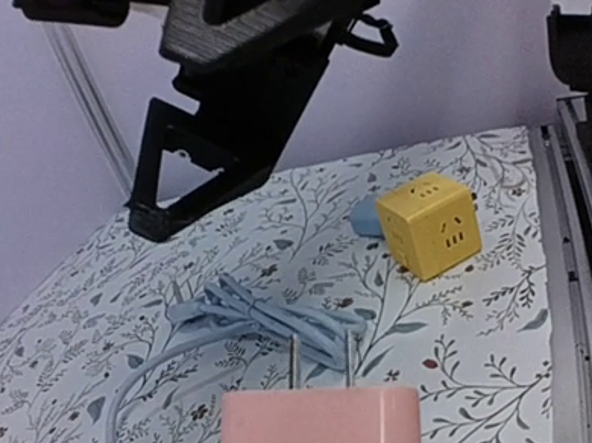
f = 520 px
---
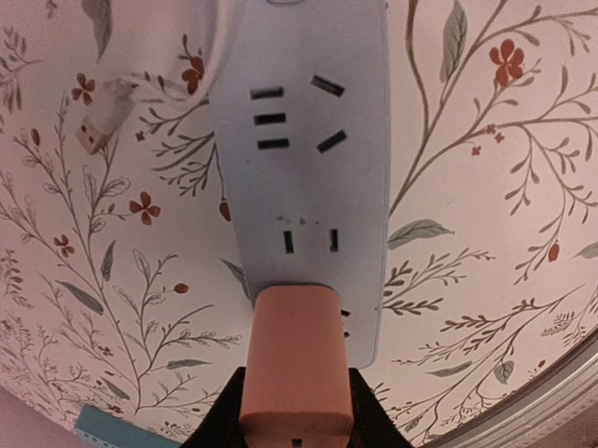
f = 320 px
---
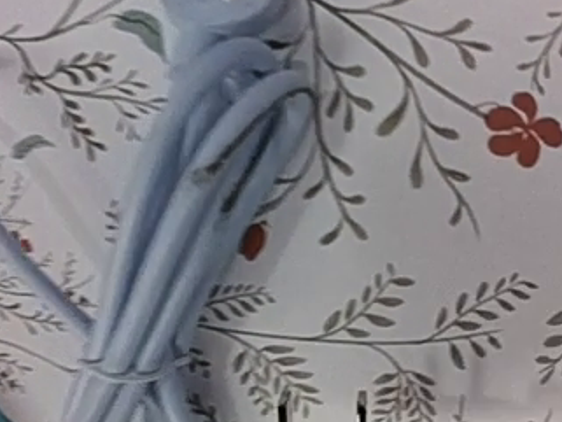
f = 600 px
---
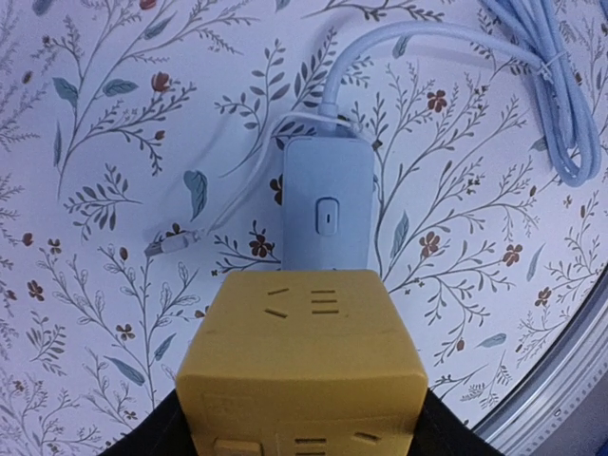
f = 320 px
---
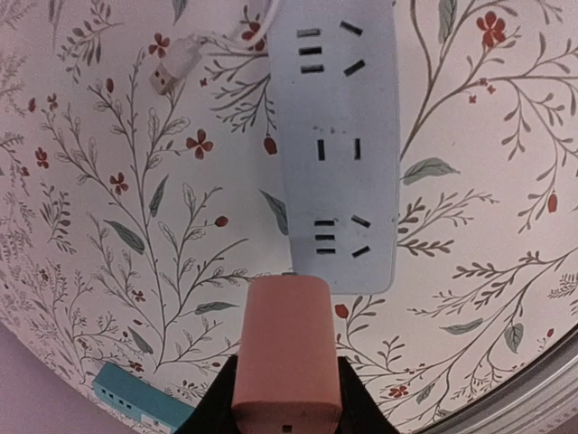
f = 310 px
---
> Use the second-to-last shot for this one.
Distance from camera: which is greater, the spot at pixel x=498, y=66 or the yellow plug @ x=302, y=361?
spot at pixel x=498, y=66
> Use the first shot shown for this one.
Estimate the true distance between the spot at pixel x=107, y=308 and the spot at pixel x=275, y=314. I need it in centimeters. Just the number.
29.9
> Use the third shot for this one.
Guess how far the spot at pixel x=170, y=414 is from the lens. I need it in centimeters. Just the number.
15.8
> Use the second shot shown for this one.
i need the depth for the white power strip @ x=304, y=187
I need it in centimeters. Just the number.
8.1
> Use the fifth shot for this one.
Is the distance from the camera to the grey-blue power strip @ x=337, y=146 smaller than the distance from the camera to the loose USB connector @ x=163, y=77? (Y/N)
Y.
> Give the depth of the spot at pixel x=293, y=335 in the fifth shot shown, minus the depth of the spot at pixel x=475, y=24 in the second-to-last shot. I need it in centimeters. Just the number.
-8.8
